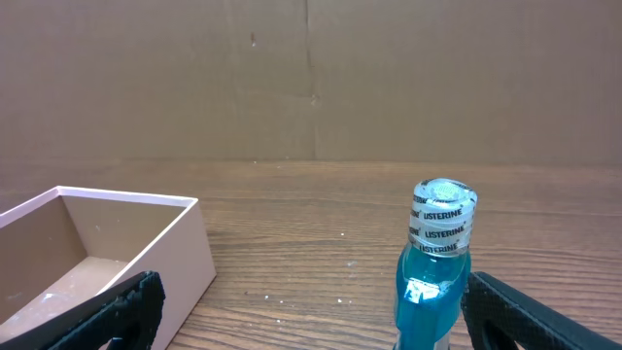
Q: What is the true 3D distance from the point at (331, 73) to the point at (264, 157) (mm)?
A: ~218 mm
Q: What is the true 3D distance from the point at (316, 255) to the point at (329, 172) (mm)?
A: ~227 mm
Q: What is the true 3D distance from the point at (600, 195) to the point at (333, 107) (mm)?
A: ~429 mm
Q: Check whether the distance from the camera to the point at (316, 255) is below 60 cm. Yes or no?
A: yes
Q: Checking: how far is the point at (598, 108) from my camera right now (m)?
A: ~0.507 m
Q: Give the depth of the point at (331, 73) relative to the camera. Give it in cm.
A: ~55.7 cm
